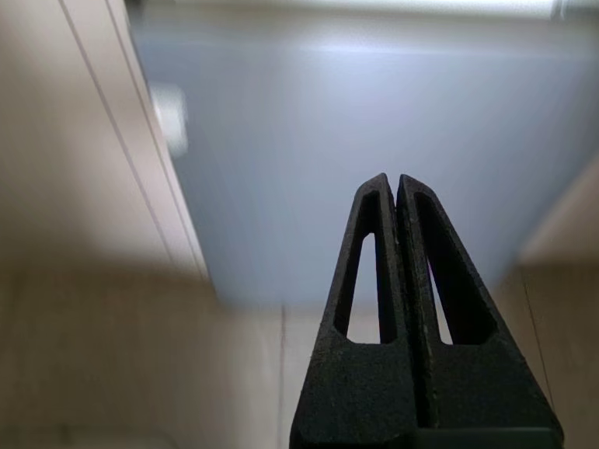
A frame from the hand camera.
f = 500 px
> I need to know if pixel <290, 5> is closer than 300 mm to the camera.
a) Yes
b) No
b
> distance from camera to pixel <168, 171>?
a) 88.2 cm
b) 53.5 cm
a
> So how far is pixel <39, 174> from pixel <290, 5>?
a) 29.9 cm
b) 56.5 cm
b
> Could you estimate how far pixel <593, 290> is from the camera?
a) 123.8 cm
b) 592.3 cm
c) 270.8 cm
a
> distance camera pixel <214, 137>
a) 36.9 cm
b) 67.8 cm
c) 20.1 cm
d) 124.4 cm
b
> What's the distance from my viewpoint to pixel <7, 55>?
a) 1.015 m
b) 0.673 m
b
